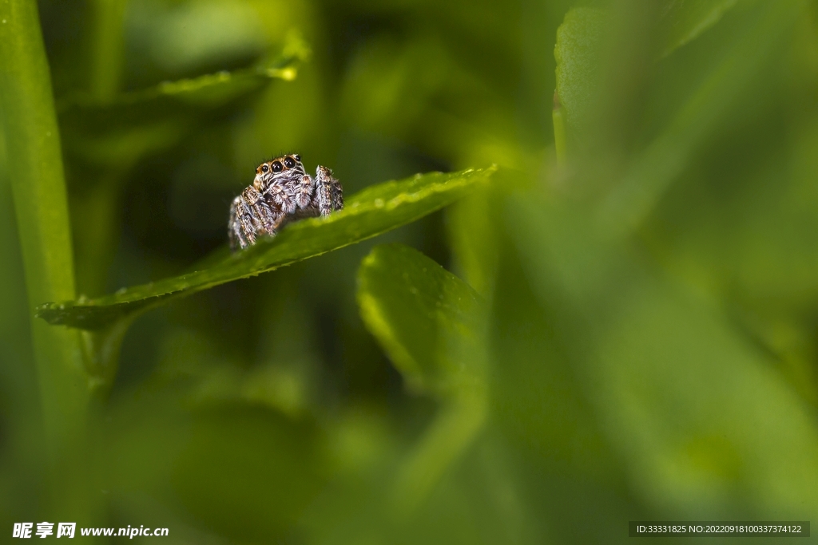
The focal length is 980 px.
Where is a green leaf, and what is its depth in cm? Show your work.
Location: (282, 248)
Endpoints: (46, 320), (491, 170)
Apparent size = √((491 − 46)² + (320 − 170)²) = 470 px
Actual size ≈ 2.0 cm
Distance from the camera = focal length × actual size ÷ apparent size = 980 × 2.0 ÷ 470 = 4.2 cm
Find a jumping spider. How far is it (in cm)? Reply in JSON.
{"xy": [281, 199], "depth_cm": 5.4}
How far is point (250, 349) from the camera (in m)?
0.059
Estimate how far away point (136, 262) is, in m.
0.060
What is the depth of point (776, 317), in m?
0.051
